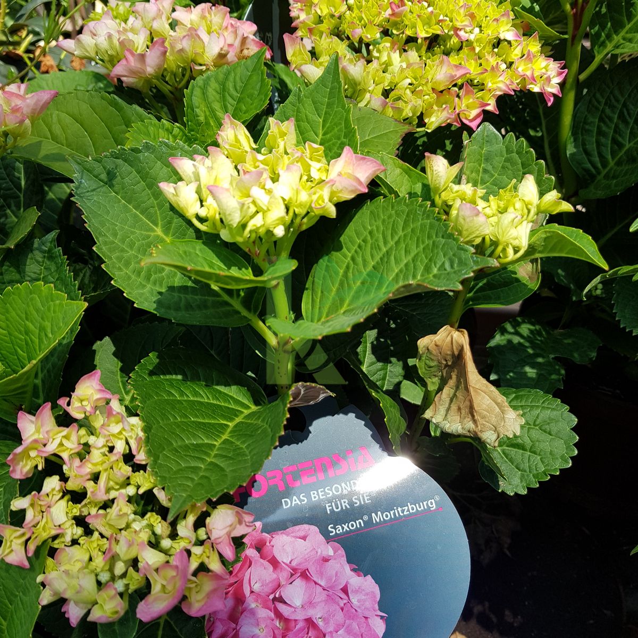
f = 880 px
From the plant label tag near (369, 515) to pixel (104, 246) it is 15.9 cm.
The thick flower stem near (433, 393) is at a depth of 40.0 cm.
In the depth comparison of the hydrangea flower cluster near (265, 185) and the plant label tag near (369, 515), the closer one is the hydrangea flower cluster.
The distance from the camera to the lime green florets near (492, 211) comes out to 35.3 cm.
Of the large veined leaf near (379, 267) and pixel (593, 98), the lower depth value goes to the large veined leaf near (379, 267).
